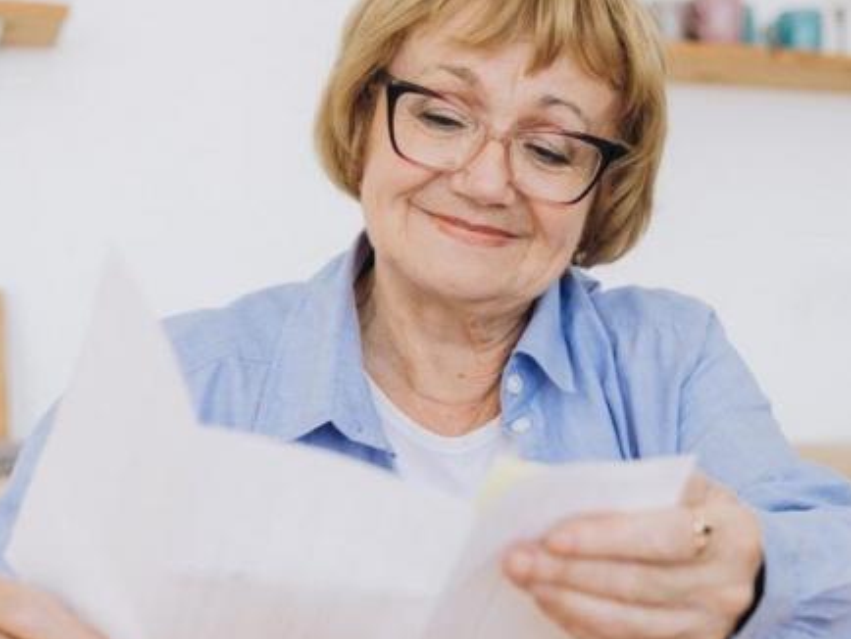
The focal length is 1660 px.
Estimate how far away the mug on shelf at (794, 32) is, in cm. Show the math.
Edges: (771, 29), (823, 29)
Real size ≈ 8.9 cm
Size in pixels = 823 - 771 = 52 px
Depth = focal length * real size / size in pixels = 1660 * 8.9 / 52 = 284.1 cm
